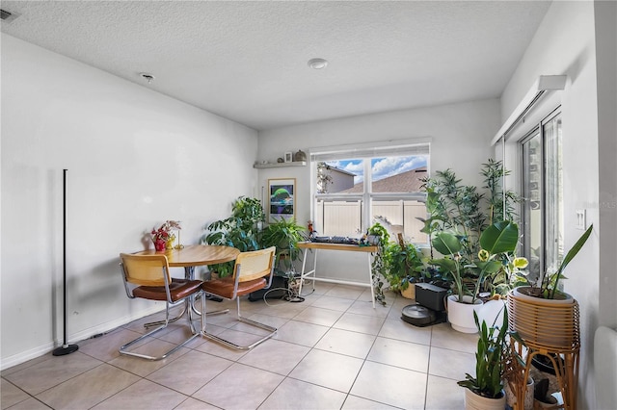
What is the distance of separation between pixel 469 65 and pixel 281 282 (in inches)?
126

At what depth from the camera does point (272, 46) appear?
2369mm

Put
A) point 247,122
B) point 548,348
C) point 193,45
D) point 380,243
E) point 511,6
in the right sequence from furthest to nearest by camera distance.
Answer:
1. point 247,122
2. point 380,243
3. point 193,45
4. point 511,6
5. point 548,348

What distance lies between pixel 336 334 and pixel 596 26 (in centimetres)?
272

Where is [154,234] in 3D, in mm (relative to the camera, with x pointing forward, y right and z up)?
(3131, -1681, -321)

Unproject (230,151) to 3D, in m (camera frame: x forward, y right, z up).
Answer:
(4.45, -1.21, 0.83)

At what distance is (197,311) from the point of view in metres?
3.20

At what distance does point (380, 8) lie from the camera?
190 cm

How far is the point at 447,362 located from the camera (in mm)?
2227

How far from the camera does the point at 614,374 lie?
1099 millimetres

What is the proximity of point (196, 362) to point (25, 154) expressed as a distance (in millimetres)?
2151

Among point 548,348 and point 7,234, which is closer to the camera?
point 548,348

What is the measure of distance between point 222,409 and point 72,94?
288 centimetres

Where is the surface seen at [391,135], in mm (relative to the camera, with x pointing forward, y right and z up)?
(4035, 1175, 985)

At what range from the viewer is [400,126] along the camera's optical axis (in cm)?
399

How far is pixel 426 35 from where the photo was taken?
7.20 ft

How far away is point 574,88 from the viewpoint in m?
1.56

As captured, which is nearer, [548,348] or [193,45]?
[548,348]

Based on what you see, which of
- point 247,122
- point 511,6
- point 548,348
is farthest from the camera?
point 247,122

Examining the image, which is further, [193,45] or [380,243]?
[380,243]

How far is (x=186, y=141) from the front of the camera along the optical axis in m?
3.69

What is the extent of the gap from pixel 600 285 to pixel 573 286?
0.90 feet

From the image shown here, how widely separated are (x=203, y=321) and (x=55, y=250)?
55.6 inches
